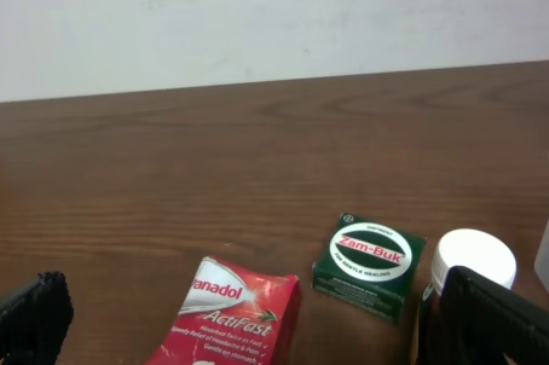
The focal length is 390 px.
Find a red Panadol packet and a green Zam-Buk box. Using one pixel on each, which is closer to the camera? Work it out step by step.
Red Panadol packet: pixel (232, 319), depth ~ 23.2 cm
Green Zam-Buk box: pixel (370, 260), depth ~ 27.0 cm
Compare the depths: 23.2 < 27.0
Closer: red Panadol packet
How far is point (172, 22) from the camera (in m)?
0.59
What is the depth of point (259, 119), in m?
0.52
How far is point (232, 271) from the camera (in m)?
0.26
